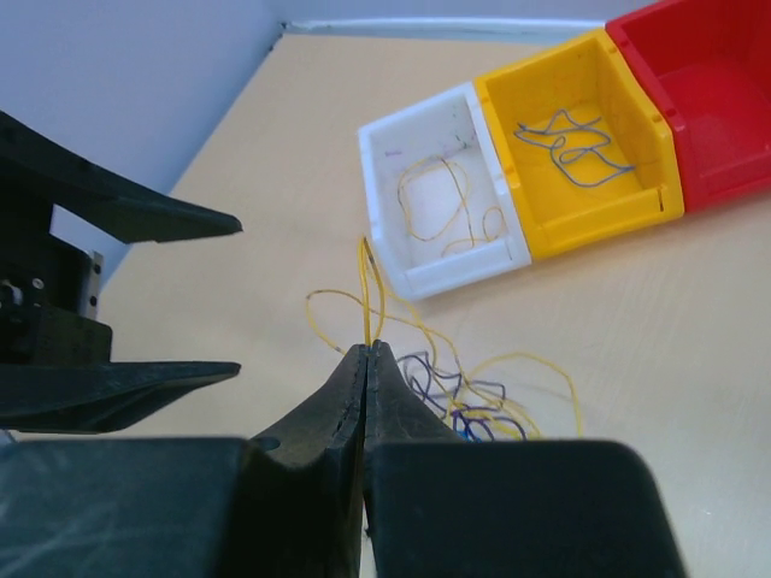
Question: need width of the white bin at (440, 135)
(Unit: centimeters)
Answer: 11.9 cm.

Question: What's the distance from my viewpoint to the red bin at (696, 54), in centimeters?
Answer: 43.1 cm.

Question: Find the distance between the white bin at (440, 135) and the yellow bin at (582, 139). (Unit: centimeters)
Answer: 13.8 cm.

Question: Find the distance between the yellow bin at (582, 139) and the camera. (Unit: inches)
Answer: 18.0 in.

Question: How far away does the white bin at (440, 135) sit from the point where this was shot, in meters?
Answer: 0.488 m.

